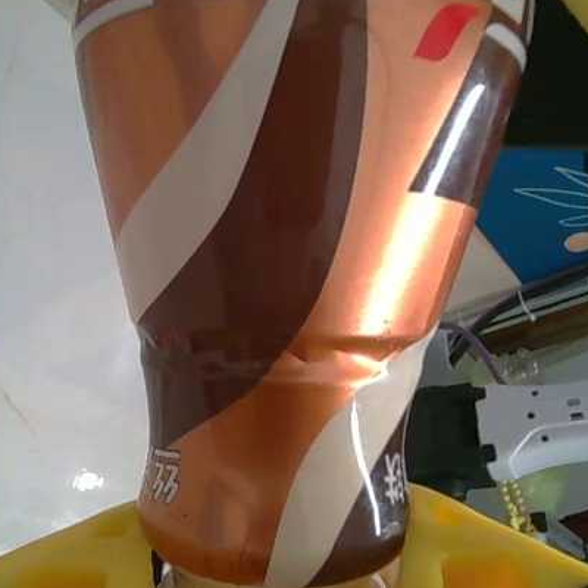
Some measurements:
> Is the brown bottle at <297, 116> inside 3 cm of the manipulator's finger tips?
No.
